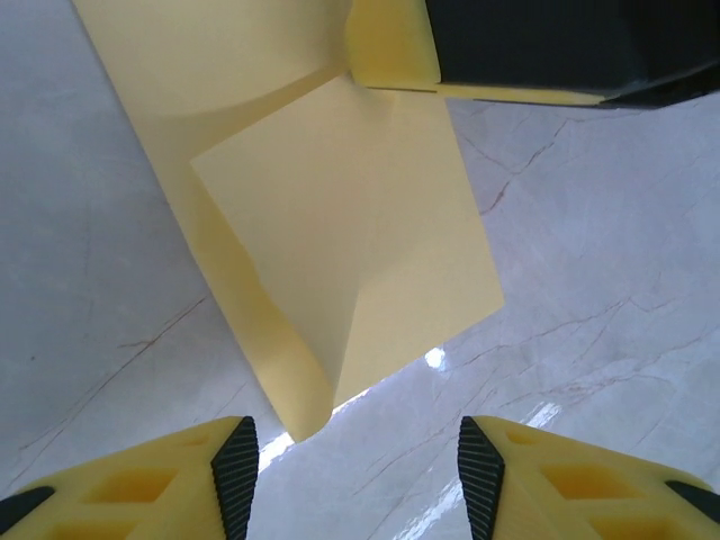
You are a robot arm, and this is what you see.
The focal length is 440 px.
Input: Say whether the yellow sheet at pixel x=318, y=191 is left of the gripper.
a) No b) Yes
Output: b
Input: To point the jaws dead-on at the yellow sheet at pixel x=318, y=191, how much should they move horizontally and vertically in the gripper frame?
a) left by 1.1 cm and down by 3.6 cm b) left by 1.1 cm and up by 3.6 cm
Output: b
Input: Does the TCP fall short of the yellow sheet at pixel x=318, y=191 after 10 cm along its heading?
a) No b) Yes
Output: a
